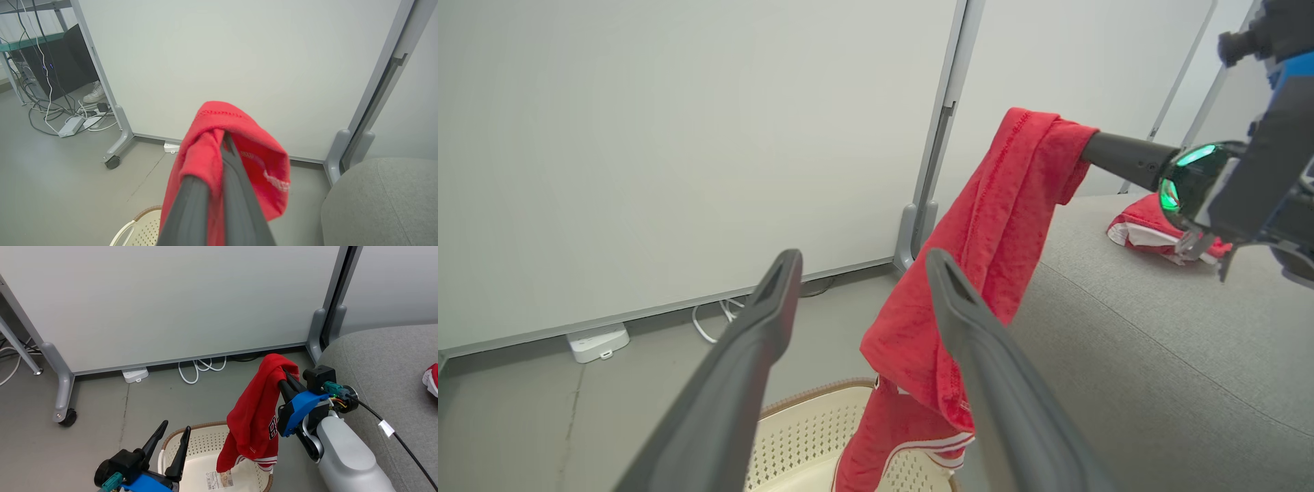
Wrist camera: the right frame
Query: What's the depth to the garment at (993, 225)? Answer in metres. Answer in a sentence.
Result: Looking through the camera, the garment at (993, 225) is about 0.221 m away.
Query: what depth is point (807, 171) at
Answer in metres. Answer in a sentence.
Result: Measured from the camera, point (807, 171) is 0.683 m away.
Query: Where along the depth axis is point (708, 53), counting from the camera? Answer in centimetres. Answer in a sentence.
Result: Point (708, 53) sits 50.4 cm from the camera.
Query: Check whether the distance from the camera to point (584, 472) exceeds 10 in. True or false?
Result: True
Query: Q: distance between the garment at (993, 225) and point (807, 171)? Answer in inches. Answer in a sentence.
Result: Going straight from the garment at (993, 225) to point (807, 171) covers 20.6 in.
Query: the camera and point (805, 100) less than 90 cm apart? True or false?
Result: True
